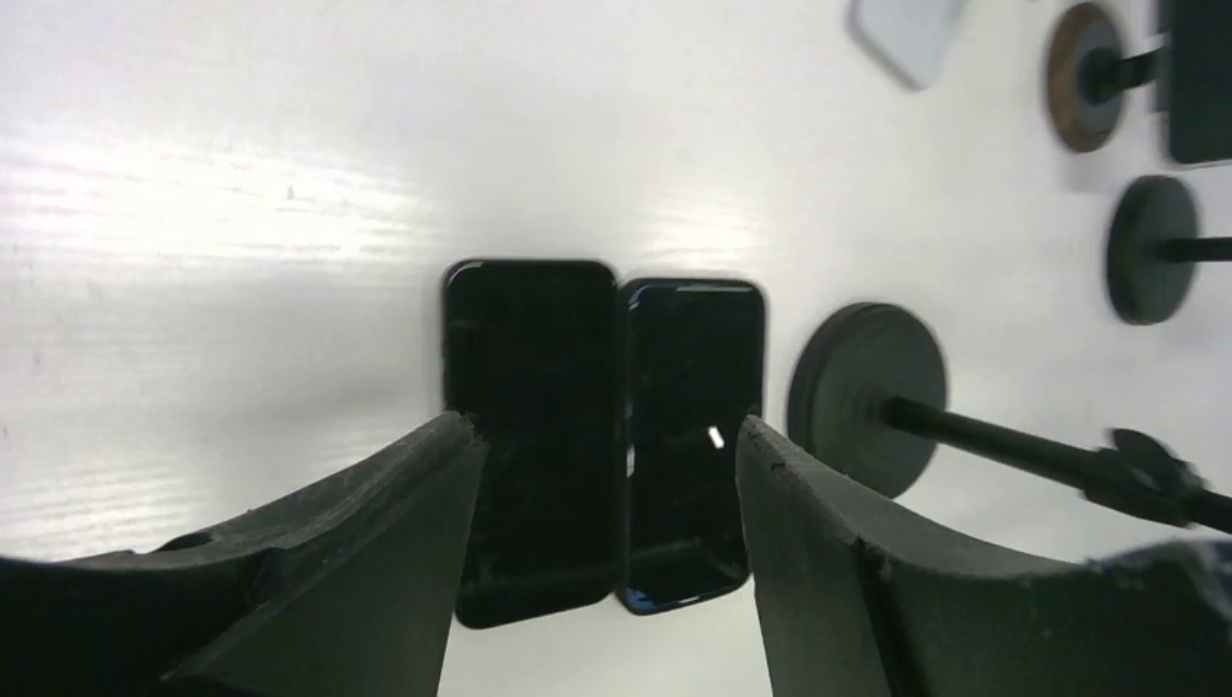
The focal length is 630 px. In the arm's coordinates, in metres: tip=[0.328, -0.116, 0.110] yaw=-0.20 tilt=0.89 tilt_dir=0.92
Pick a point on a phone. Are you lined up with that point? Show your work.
Phone: at (532, 344)
Going straight down, the gripper lands at: (489, 371)
Gap right in the image ≈ 0.016 m
Gap up in the image ≈ 0.009 m
Image right, in the arm's axes = (cos(yaw), sin(yaw)) = (cos(-0.20), sin(-0.20)) = (0.980, -0.199)
Image up, in the arm's axes = (-sin(yaw), cos(yaw)) = (0.199, 0.980)
Move = gap right * image right + gap up * image up = 0.016 * (0.980, -0.199) + 0.009 * (0.199, 0.980) = (0.017, 0.006) m
New position = tip + move = (0.328, -0.116) + (0.017, 0.006) = (0.345, -0.110) m
Distance to move = sqrt(0.017^2 + 0.006^2) = 0.018 m
Lined up (within 0.02 m)? 0.018 < 0.02, so yes
